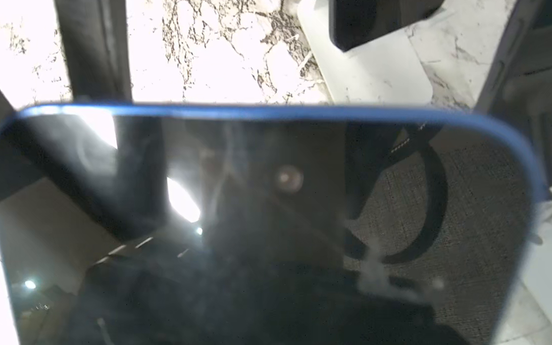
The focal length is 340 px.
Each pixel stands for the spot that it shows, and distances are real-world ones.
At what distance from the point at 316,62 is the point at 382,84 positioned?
2.00 inches

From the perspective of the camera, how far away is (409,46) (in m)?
0.292

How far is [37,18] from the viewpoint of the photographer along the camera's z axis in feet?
0.936

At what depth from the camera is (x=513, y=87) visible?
0.152 metres

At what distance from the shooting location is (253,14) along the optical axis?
297mm

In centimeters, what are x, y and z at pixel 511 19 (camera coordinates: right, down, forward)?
(7.4, -4.5, 13.7)

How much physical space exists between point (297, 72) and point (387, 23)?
0.072 m

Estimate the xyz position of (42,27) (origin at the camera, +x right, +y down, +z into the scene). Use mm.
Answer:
(-211, -124, 284)

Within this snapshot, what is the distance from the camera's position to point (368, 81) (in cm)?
28.1

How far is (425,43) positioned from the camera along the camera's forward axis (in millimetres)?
299

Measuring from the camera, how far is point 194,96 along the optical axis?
27.7 centimetres

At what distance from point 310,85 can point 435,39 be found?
0.096 m

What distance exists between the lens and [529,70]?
15.0 cm

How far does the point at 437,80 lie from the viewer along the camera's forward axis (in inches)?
11.51

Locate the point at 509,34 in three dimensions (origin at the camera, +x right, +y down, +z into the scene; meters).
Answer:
(0.075, -0.042, 0.139)
